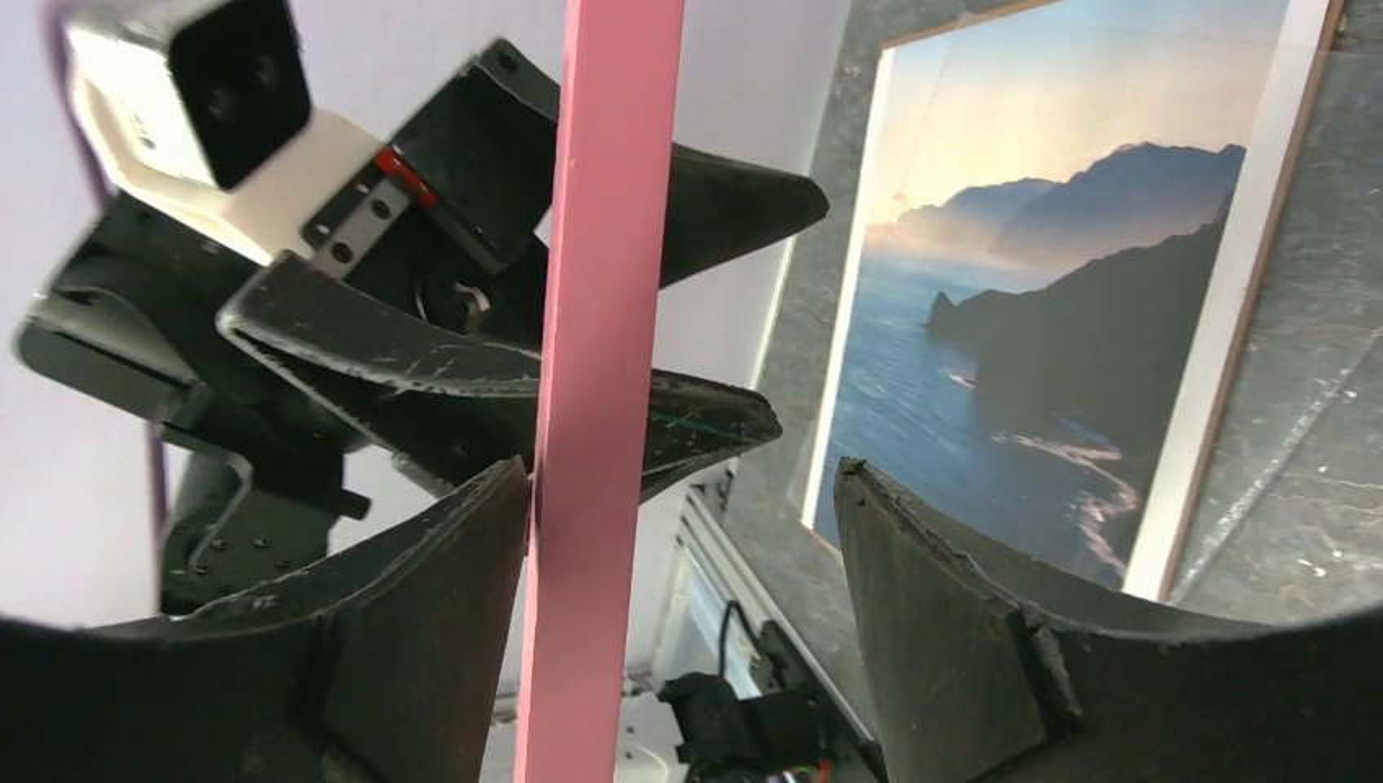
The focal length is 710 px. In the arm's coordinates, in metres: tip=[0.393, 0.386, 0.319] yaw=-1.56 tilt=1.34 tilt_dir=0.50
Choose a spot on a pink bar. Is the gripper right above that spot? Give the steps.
Pink bar: pixel (617, 354)
Where the gripper would land: (1358, 483)
Error right in the picture ≈ 0.014 m, ignoring height (the point only appears left of the landing spot because of the viewpoint)
Error up in the picture ≈ 0.021 m
Picture right, in the arm's axes = (cos(yaw), sin(yaw)) = (cos(-1.56), sin(-1.56)) = (0.011, -1.000)
Picture up, in the arm's axes = (-sin(yaw), cos(yaw)) = (1.000, 0.011)
Move = error right · picture right + error up · picture up = 0.014 · (0.011, -1.000) + 0.021 · (1.000, 0.011) = (0.021, -0.014) m
Target = tip + move = (0.393, 0.386) + (0.021, -0.014) = (0.414, 0.372) m
Distance to move = √(0.021² + (-0.014)²) = 0.025 m
Lined up (within 0.02 m)? 0.025 ≥ 0.02, so no
